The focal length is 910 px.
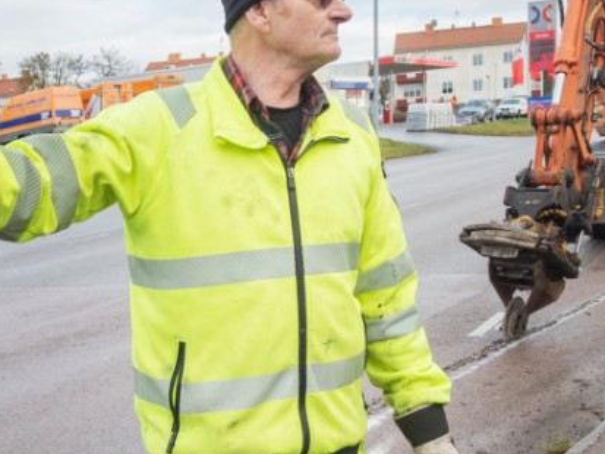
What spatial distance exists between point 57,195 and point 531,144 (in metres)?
31.6

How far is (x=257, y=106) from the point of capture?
215cm

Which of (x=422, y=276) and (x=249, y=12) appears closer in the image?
(x=249, y=12)

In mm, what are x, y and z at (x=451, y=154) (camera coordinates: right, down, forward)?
(4817, -2335, 29007)

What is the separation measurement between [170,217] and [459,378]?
14.0 ft

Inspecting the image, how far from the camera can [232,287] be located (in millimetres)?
1967

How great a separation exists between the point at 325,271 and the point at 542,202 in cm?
546

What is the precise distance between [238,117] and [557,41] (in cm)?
658

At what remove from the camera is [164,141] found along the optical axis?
6.57 ft

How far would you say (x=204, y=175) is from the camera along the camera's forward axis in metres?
2.00

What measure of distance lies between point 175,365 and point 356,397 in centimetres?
46

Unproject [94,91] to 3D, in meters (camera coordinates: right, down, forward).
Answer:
(-7.43, -4.89, 33.30)

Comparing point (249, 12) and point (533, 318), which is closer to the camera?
point (249, 12)

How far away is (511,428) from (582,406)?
22.5 inches

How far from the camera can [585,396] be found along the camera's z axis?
17.9 ft

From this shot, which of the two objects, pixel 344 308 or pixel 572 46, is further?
pixel 572 46

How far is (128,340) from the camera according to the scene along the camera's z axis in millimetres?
7507

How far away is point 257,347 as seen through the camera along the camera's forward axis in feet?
6.50

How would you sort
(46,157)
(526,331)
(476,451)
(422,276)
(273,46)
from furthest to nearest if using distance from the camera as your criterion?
(422,276)
(526,331)
(476,451)
(273,46)
(46,157)

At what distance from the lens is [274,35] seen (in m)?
2.18

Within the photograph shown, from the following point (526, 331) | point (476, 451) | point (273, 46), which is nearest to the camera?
point (273, 46)

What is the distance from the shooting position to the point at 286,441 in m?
1.99

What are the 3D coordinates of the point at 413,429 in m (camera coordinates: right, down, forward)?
(0.28, 0.50, 2.29)
